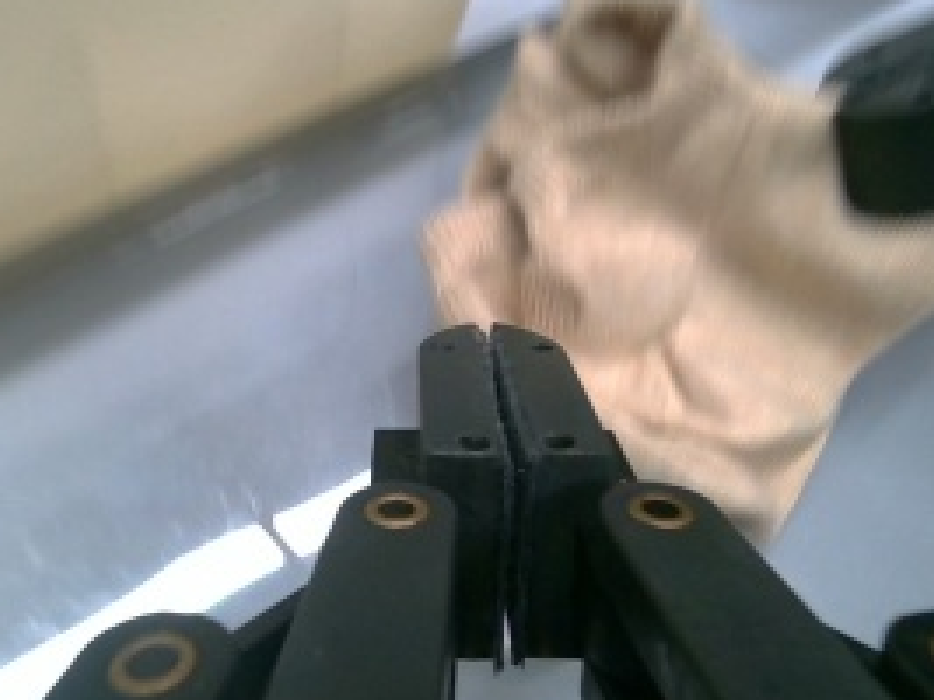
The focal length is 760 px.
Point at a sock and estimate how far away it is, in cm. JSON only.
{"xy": [641, 257], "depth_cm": 12.3}
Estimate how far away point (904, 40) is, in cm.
11.1
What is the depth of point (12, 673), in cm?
11.1
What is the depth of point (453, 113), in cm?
18.9
